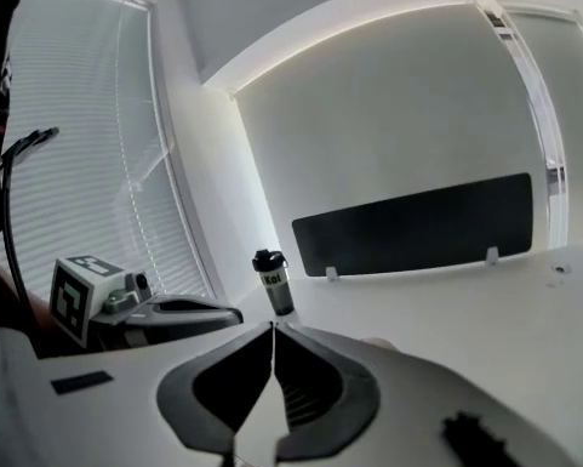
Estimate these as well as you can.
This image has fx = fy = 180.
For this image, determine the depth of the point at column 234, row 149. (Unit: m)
Roughly 0.792 m.
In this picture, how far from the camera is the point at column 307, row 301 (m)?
The depth is 0.569 m.
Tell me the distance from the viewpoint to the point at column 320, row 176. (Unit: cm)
73.9 cm or so.
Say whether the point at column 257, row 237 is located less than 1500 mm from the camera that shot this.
yes
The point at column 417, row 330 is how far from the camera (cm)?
The camera is 32.6 cm from the point at column 417, row 330.
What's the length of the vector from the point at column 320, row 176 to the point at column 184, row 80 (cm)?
Somewhere around 75.6 cm.
